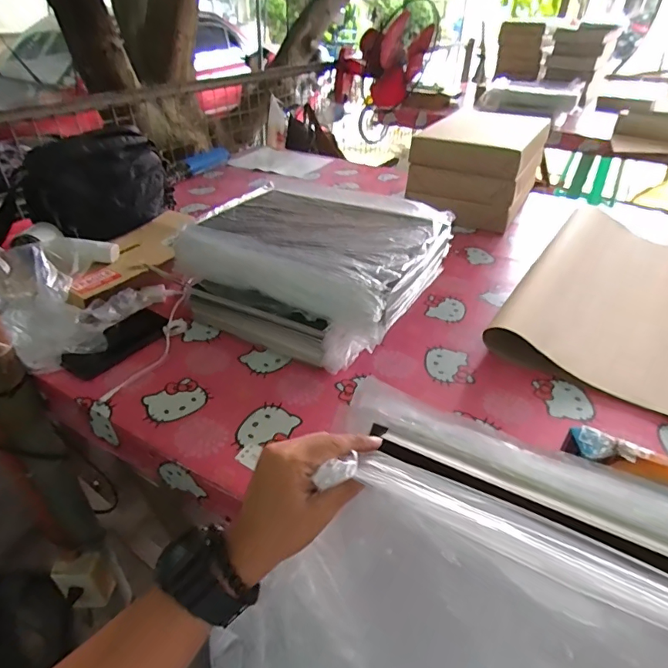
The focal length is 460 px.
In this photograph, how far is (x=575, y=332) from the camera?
0.72 m

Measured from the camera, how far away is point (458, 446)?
1.250 feet

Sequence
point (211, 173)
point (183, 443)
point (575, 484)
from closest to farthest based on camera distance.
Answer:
point (575, 484) → point (183, 443) → point (211, 173)

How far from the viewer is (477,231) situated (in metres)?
1.08

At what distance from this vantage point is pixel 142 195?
2.912 feet

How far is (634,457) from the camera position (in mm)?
481

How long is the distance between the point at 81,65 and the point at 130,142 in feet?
5.23

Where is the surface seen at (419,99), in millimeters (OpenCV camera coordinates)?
(394, -1086, 2109)

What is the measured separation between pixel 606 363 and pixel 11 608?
142.2cm

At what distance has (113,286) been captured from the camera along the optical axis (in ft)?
2.54

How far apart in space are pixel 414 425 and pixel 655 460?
0.969 ft

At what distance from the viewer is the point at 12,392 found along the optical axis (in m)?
0.66

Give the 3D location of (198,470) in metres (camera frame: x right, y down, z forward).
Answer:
(-0.163, 0.165, 0.549)

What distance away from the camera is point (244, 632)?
16.00 inches

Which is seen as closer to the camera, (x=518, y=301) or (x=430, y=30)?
(x=518, y=301)

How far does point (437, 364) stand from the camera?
27.54 inches

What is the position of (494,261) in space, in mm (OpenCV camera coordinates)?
(340, -155, 969)

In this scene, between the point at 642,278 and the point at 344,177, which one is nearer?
the point at 642,278

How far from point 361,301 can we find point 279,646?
15.88 inches

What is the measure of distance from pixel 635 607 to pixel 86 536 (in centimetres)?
92.2

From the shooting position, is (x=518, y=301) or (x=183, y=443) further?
(x=518, y=301)

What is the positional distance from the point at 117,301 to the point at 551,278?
2.469 ft

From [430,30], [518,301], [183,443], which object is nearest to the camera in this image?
[183,443]
